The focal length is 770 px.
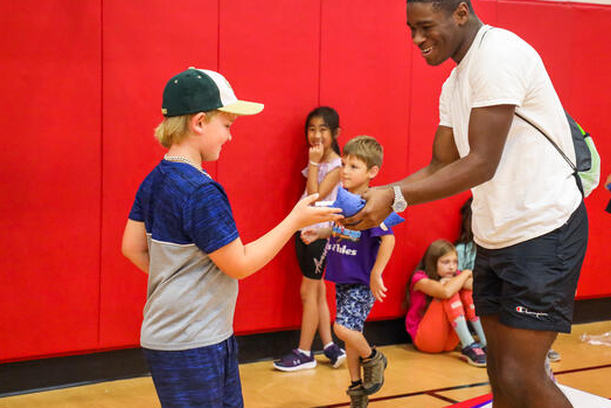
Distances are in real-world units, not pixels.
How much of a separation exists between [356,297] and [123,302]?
1461mm

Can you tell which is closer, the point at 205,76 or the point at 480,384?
the point at 205,76

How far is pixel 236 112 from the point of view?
92.4 inches

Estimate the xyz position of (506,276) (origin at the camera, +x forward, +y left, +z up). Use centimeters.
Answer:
(234, -61, -22)

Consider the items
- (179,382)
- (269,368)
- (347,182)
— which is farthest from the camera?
(269,368)

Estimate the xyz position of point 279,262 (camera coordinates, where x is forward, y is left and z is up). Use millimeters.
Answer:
(5062, 168, -381)

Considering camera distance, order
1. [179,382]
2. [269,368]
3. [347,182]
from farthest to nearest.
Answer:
[269,368], [347,182], [179,382]

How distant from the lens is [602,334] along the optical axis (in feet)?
19.0

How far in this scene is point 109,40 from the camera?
4.44 metres

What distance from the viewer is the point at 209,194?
2207mm

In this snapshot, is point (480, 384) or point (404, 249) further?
point (404, 249)

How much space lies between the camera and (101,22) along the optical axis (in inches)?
174

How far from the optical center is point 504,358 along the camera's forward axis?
7.68 feet

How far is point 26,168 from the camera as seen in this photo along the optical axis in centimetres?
427

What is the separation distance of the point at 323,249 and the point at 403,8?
5.91 feet

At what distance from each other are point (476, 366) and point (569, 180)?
2912mm

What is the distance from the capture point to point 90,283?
4.49 m

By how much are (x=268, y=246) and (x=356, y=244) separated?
1.82 meters

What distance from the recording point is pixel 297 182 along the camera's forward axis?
508cm

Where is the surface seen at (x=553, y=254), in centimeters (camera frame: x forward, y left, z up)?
(228, -73, -15)

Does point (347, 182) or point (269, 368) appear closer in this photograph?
point (347, 182)

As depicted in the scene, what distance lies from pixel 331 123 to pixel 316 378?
1.59 m

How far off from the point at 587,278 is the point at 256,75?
10.4 ft
